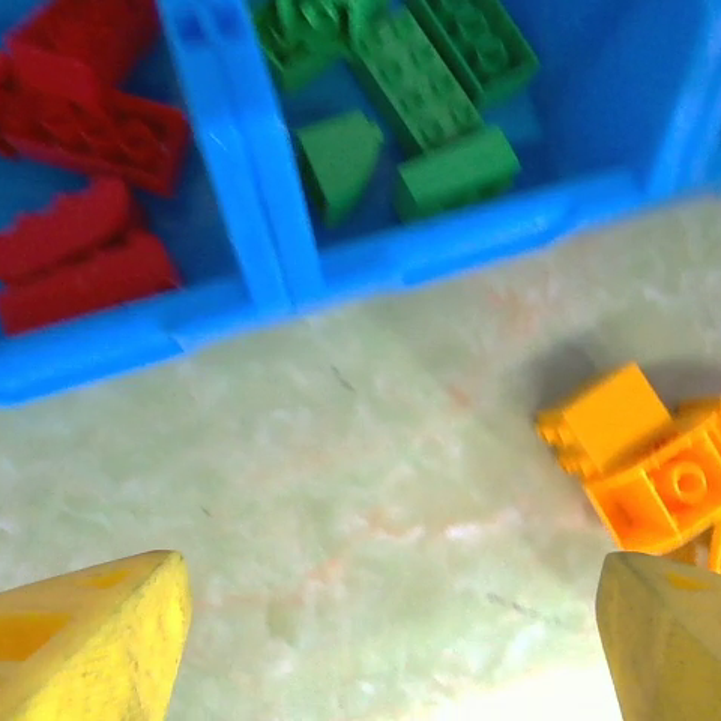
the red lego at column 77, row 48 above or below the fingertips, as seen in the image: above
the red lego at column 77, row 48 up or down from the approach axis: up
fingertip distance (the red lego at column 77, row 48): 23.4 centimeters
